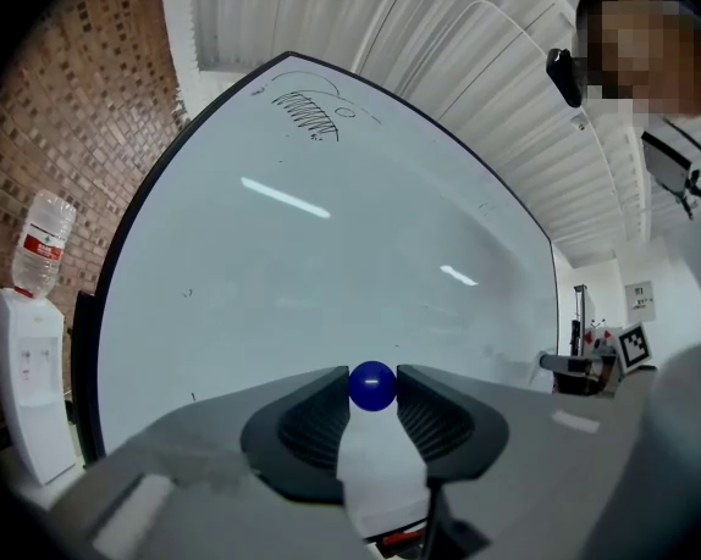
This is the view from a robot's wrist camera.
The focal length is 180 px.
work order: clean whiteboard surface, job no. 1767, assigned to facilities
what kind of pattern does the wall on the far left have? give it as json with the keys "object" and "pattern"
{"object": "wall", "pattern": "small brown and tan bricks or tiles"}

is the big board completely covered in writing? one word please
no

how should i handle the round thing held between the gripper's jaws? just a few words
grip gently so it doesn't roll away

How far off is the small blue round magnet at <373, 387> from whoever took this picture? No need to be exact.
about 0.10m

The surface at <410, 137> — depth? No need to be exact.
about 0.31m

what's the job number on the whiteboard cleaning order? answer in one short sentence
the job number is 1767.

